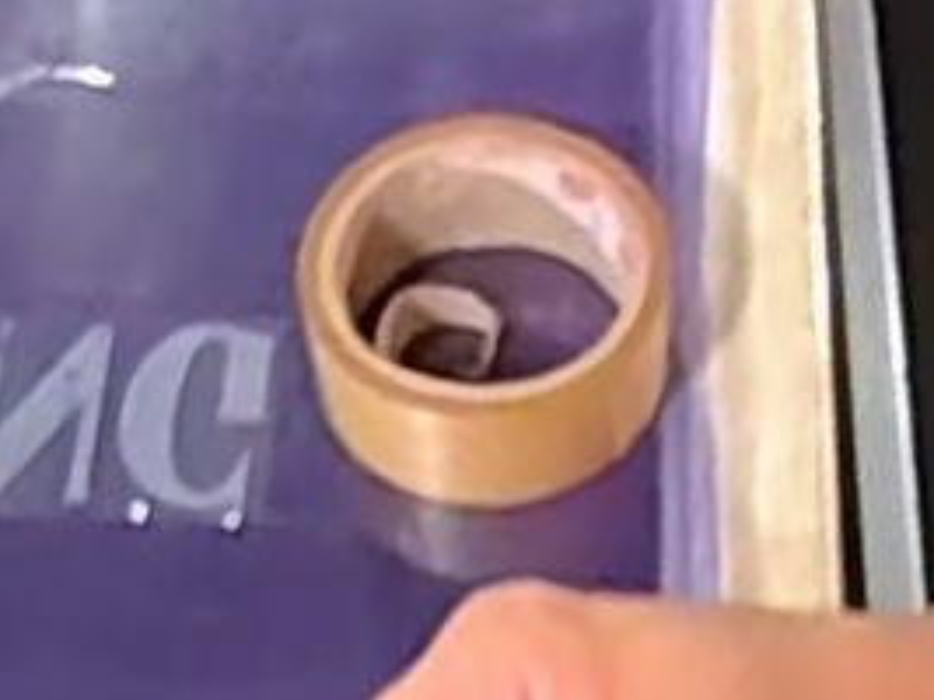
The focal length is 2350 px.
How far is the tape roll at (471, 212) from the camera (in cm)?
62.4
